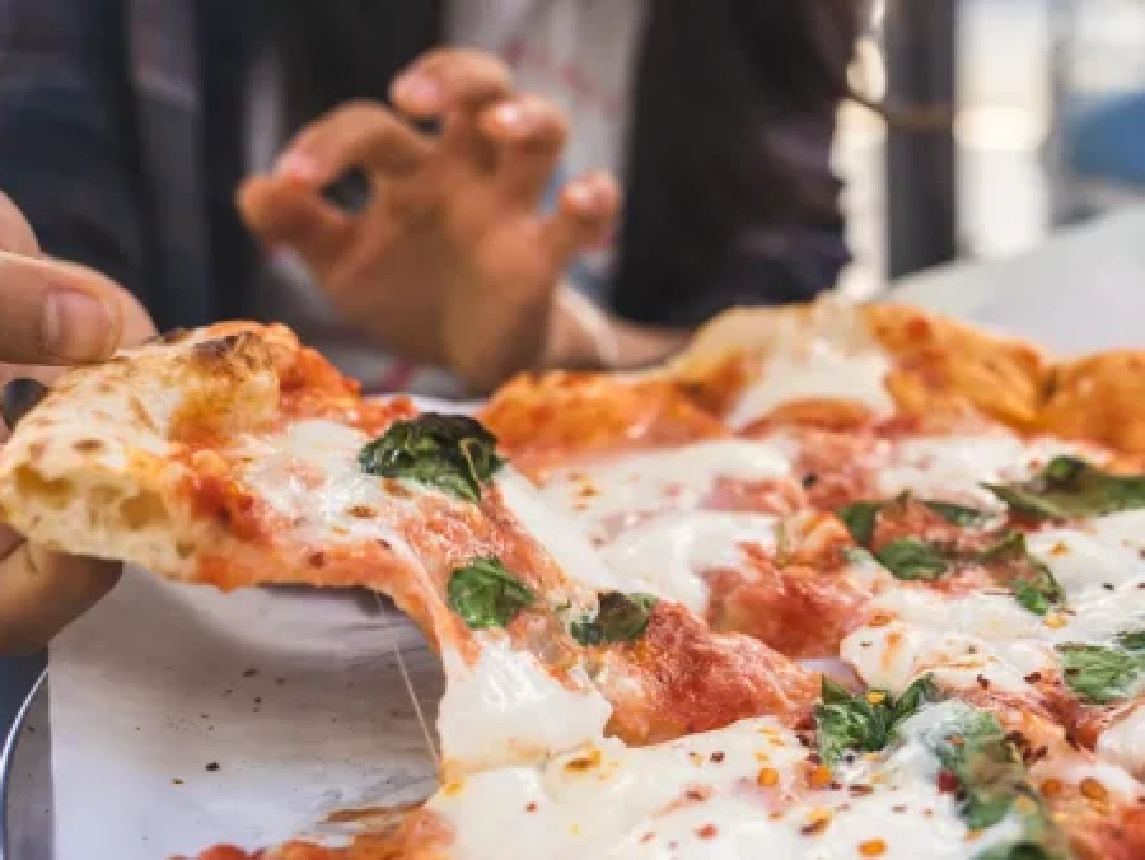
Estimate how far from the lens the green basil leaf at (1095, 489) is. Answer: That's 47.9 centimetres.
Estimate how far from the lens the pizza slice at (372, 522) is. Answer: That's 38.5 centimetres.
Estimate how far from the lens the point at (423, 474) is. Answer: That's 40.6 centimetres.
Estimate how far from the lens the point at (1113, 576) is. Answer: That's 43.8 centimetres.
